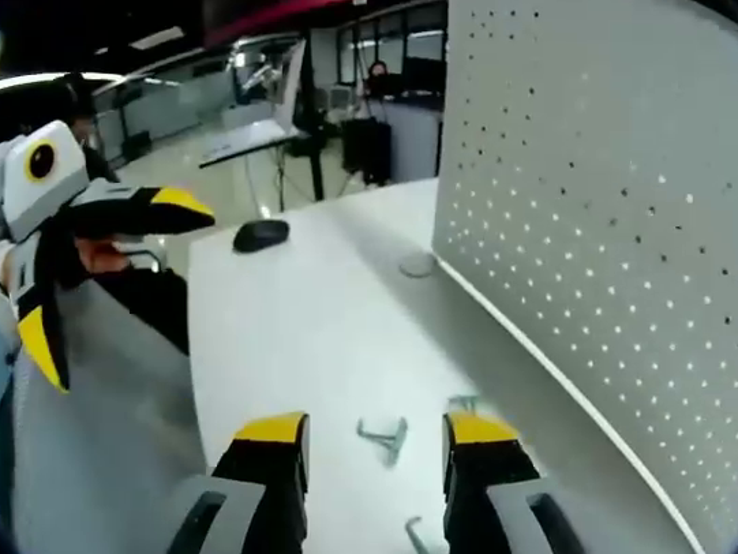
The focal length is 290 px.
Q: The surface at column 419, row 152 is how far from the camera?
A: 2.185 metres.
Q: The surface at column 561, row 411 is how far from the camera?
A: 0.224 metres.
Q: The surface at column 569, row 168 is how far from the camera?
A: 0.183 metres.
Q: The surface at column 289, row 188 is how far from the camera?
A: 2.662 metres.
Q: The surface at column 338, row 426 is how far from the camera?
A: 0.234 metres.
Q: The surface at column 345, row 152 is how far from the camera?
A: 2.687 metres.
